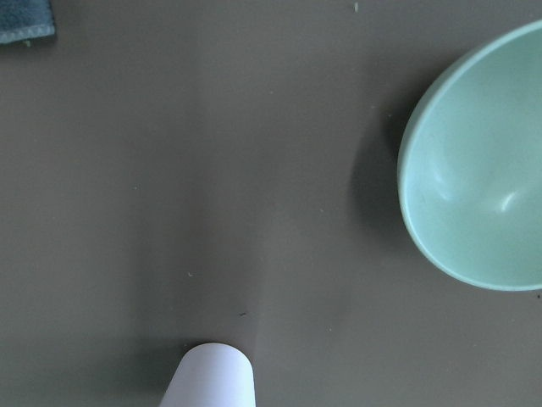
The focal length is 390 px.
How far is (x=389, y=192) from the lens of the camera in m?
0.246

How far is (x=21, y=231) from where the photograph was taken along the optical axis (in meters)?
0.266

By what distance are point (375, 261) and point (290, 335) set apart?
0.289 feet

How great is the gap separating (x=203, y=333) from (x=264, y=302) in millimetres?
56

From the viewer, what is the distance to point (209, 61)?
0.217m

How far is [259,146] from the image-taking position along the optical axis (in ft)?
0.776

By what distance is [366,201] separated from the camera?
0.250m

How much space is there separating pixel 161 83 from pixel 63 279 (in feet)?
0.533

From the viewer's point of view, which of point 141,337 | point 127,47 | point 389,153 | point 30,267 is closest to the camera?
point 127,47

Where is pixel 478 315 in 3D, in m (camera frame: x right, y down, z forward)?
(0.150, 0.082, 0.284)

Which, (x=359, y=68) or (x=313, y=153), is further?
(x=313, y=153)

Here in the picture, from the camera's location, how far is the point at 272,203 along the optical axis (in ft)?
0.828

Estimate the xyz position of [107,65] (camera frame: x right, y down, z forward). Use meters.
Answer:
(-0.092, -0.077, 0.220)

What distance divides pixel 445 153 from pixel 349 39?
86 mm

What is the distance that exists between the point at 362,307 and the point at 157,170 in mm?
172

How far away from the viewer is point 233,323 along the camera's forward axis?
295 mm

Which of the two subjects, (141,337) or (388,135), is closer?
(388,135)

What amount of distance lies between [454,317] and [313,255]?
0.117m

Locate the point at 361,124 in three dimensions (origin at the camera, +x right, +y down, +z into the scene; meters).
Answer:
(0.052, -0.046, 0.229)

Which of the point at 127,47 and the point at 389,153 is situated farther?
the point at 389,153

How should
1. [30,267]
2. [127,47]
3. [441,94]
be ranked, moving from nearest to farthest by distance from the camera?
[441,94] < [127,47] < [30,267]

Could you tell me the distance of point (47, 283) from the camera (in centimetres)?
28.4

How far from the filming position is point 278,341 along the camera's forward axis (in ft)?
0.987
